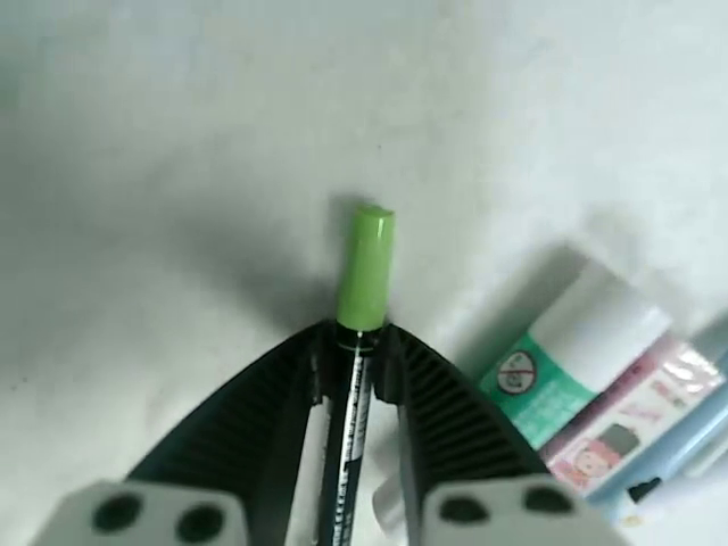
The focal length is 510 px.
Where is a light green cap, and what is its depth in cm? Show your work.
Location: (366, 265)
Endpoints: (359, 330), (374, 205)
Apparent size = √((374 - 359)² + (330 - 205)²) = 126 px
Actual size ≈ 3.0 cm
Depth = focal length · actual size / apparent size = 510 · 3.0 / 126 = 12.1 cm
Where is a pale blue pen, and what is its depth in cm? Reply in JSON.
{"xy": [683, 437], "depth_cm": 13.5}
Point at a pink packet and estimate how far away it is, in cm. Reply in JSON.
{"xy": [631, 413], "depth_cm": 12.9}
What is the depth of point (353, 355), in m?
0.121
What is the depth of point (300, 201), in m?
0.110
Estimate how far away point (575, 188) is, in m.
0.112
